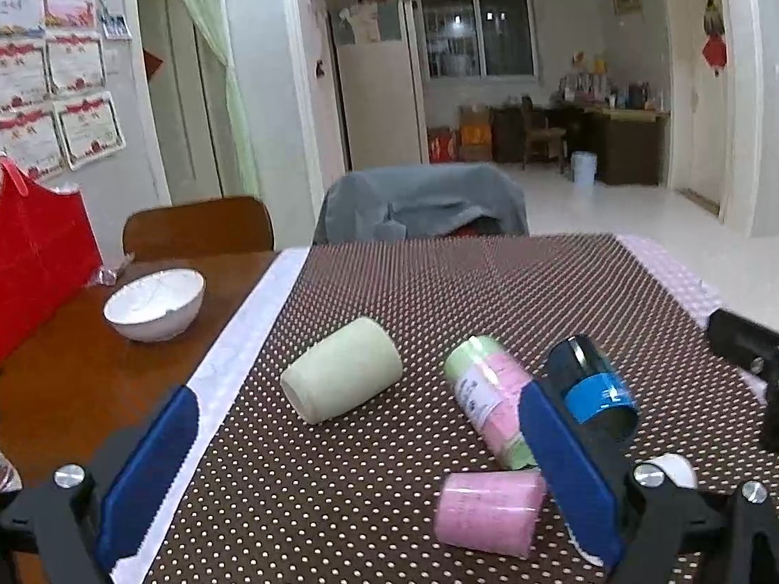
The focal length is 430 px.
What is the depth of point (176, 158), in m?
2.24
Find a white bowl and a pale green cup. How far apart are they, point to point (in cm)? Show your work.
White bowl: at (153, 303), depth ~ 65.3 cm
Pale green cup: at (343, 378), depth ~ 39.4 cm
Offset in the image plane ~ 32.7 cm
Depth offset = 65.3 - 39.4 = 25.9 cm
Distance = sqrt(offset in the image plane**2 + depth offset**2) = sqrt(32.7**2 + 25.9**2) = 41.7 cm
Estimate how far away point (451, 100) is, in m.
4.72
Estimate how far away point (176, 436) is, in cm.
9.8
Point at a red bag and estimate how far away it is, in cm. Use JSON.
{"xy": [5, 263], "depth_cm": 59.1}
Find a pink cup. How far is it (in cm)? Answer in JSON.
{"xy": [489, 512], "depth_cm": 24.0}
